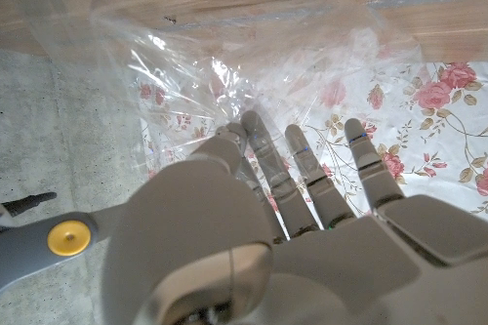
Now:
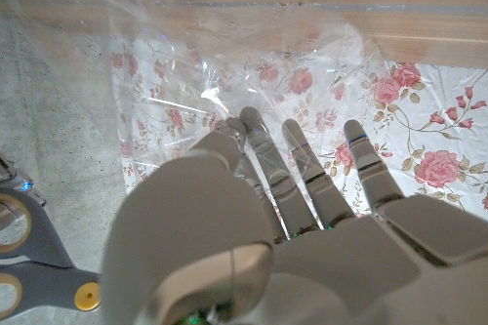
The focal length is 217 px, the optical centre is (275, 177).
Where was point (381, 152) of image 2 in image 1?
[432, 163]
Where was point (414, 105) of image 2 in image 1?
[470, 108]
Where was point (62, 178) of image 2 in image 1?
[94, 208]
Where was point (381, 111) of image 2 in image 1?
[429, 118]
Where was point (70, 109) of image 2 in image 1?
[102, 141]
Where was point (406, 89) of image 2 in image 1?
[458, 91]
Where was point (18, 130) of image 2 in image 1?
[55, 164]
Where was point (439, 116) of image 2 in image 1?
out of view
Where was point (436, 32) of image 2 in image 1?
out of view
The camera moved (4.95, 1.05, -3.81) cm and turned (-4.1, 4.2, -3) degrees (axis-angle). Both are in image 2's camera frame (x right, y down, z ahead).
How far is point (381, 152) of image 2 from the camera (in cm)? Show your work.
Match in image 1: (432, 163)
Lens distortion: small
Corrected for the turn = (432, 163) rotated by (4.1, -4.2, 3) degrees = (411, 156)
Disparity in x = 411 - 381 = 30 px
Pixels from centre = 411 - 275 = 136 px
Depth = (focal length · move right - pixels from centre · move ahead) / disparity = (217 · 4.95 - 136 · (-3.81)) / 30 = (1074.15 - (-518.16)) / 30 = 1592.31 / 30 = 53.1 cm
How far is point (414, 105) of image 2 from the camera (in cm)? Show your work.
Match in image 1: (470, 108)
Lens distortion: small, but non-square pixels can throw off triangulation
Estimated depth ≈ 48.8 cm
